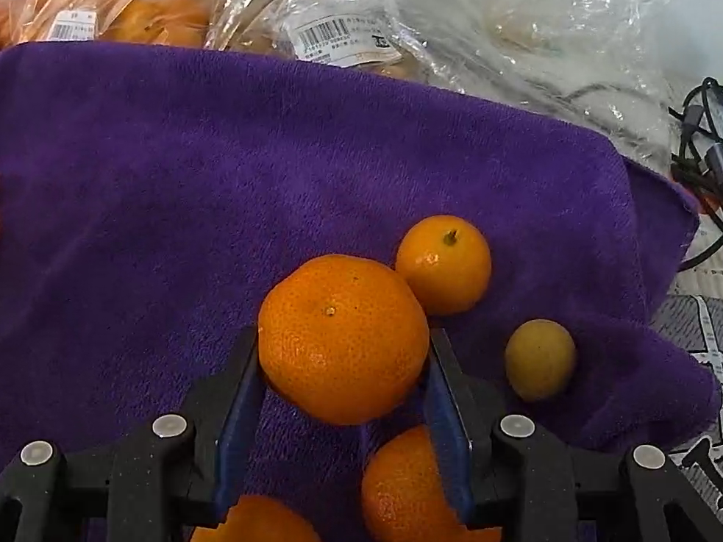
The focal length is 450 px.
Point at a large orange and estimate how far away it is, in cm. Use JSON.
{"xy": [343, 326], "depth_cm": 9.7}
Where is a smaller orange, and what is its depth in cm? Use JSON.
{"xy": [442, 257], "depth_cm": 13.0}
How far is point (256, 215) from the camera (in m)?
0.172
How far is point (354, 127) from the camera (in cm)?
18.4
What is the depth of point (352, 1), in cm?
20.1
